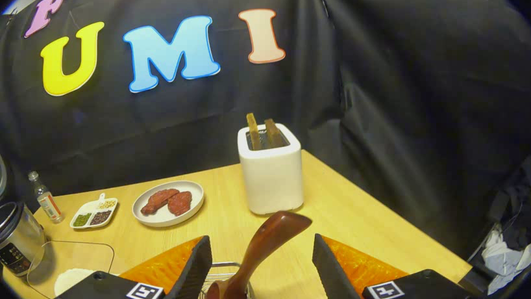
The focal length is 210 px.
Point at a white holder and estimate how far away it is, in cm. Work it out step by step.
Pixel: (272, 166)
Opposite edges: (242, 172), (301, 163)
Apparent size = sqrt((301 - 242)^2 + (172 - 163)^2) = 60 px
True size ≈ 11.4 cm
Depth = focal length * true size / apparent size = 210 * 11.4 / 60 = 39.9 cm
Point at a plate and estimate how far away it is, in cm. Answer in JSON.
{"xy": [163, 219], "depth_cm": 44.4}
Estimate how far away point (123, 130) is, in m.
0.66
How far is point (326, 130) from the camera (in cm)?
91.0
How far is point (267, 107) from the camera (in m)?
0.84
